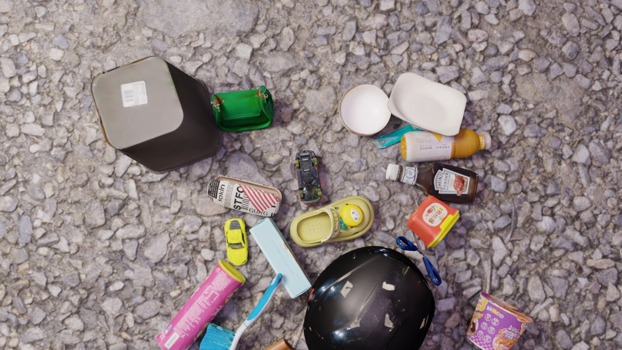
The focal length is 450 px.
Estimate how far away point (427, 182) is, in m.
0.965
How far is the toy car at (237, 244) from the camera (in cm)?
98.4
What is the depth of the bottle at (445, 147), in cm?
98.1
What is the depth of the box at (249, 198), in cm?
99.2
